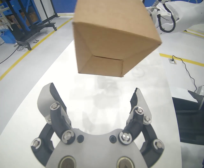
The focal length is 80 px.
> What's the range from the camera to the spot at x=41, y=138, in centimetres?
Depth: 7.1 cm.
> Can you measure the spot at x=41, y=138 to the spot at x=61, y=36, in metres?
About 2.385 m apart.
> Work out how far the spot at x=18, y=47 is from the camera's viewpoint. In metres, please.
Maybe 1.651 m.
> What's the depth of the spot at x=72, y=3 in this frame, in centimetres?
234.5 cm.
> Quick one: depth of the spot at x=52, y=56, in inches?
56.4 in, roughly.
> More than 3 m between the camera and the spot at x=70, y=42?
nope
